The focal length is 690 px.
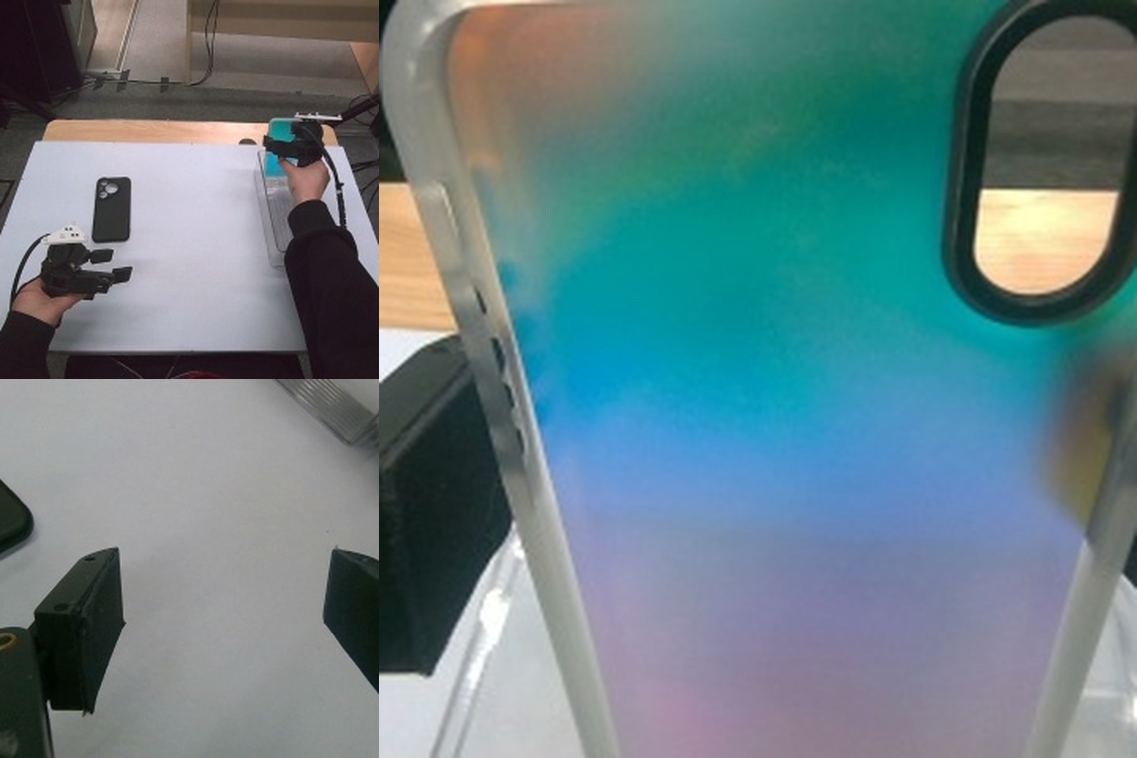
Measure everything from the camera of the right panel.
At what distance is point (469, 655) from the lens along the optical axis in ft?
0.586

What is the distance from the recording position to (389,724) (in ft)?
0.561

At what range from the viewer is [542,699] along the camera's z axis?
0.557 feet

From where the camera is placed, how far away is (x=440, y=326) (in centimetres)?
27.5

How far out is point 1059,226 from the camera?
25.8cm

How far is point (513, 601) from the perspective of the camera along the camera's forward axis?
0.184 meters

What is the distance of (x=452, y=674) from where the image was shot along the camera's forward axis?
0.177m
